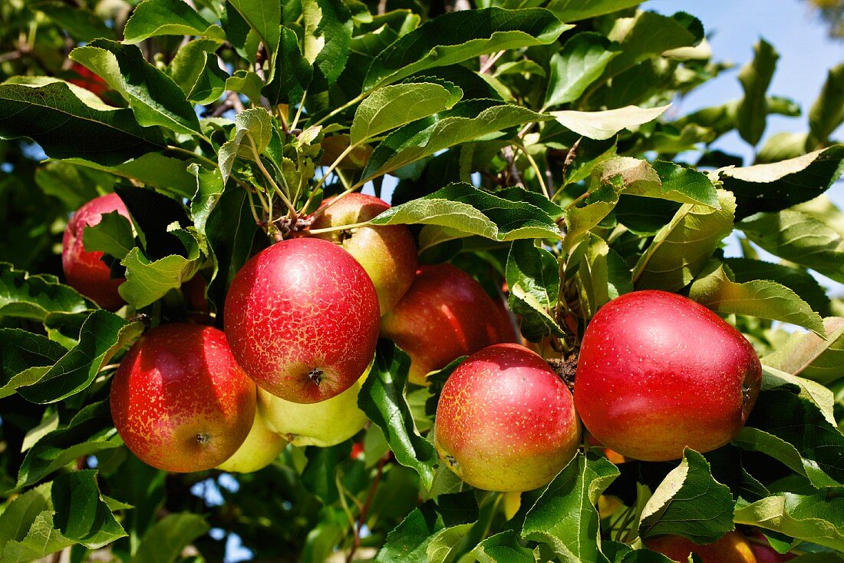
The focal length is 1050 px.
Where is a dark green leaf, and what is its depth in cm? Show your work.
Pixel: (397, 410)
Endpoints: (378, 342), (425, 488)
Apparent size = √((425 − 378)² + (488 − 342)²) = 153 px
Physical size ≈ 6.8 cm
Depth = focal length × physical size / apparent size = 1050 × 6.8 / 153 = 46.7 cm
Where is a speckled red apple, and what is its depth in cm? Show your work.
Pixel: (664, 377)
Endpoints: (578, 365), (757, 391)
Apparent size = √((757 − 578)² + (391 − 365)²) = 181 px
Physical size ≈ 7.3 cm
Depth = focal length × physical size / apparent size = 1050 × 7.3 / 181 = 42.3 cm
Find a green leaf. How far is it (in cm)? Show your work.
Pixel: (462, 40)
Endpoints: (370, 65), (570, 26)
Apparent size = √((570 − 370)² + (65 − 26)²) = 204 px
Physical size ≈ 9.7 cm
Depth = focal length × physical size / apparent size = 1050 × 9.7 / 204 = 49.9 cm
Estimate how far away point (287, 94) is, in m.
0.486
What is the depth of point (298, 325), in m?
0.422
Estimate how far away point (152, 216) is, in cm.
47.2
